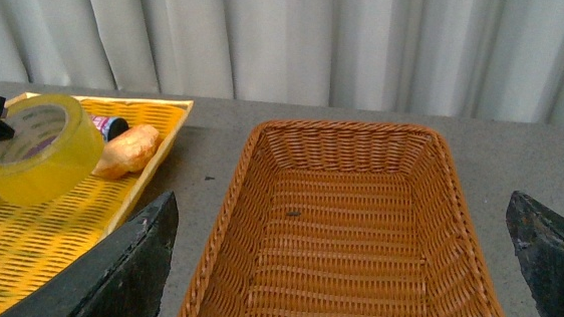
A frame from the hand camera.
Turn this picture through a full turn: is the tape then on the left or right of it?
left
Turning the picture 90 degrees anticlockwise into portrait, which half would hold the tape, the bottom or top?
bottom
